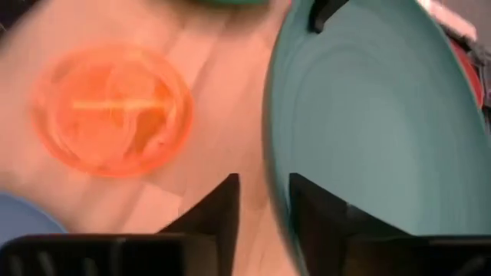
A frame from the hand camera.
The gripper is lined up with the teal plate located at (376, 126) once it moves 8 centimeters to the right and 0 centimeters up.
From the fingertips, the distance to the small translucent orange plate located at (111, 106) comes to 24 centimeters.
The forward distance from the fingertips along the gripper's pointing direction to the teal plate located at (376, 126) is 8 centimeters.
